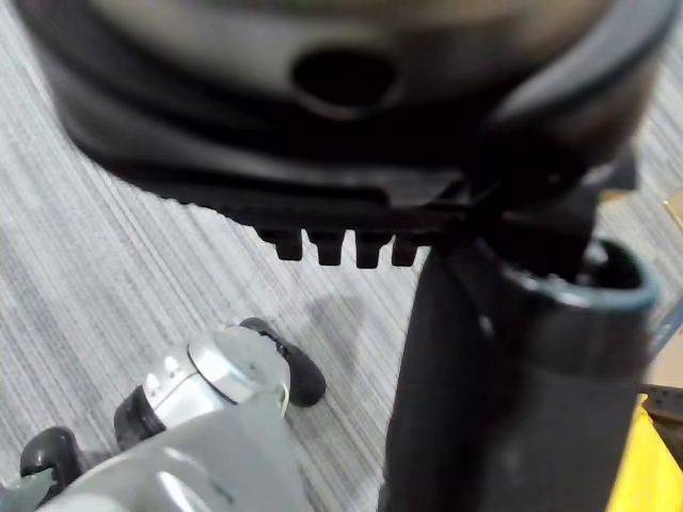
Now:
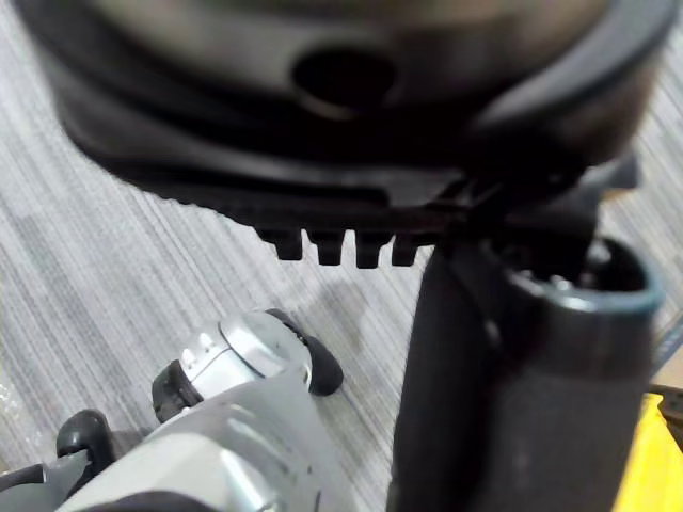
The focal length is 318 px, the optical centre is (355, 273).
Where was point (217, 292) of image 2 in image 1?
[194, 302]
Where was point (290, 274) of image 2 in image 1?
[271, 282]
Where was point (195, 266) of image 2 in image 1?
[172, 275]
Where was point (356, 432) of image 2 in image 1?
[340, 444]
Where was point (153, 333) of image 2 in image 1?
[125, 345]
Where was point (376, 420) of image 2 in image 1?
[360, 431]
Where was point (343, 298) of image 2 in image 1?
[324, 305]
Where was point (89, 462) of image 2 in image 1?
[54, 482]
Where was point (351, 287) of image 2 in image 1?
[332, 294]
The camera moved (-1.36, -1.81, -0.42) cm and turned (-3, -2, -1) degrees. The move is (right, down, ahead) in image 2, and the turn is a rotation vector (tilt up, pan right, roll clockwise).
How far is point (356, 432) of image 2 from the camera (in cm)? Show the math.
Same point in image 1: (340, 444)
Lens distortion: small
With the camera's turn undone = (340, 444) rotated by (3, 2, 1) degrees = (349, 423)
Parallax in y = 423 - 432 = -9 px, too small to triangulate
Estimated depth ≈ 54.9 cm
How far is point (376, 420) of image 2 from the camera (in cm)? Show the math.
Same point in image 1: (360, 431)
Lens distortion: small
With the camera's turn undone = (360, 431) rotated by (3, 2, 1) degrees = (368, 411)
Parallax in y = 411 - 420 = -9 px, too small to triangulate
Estimated depth ≈ 55.2 cm
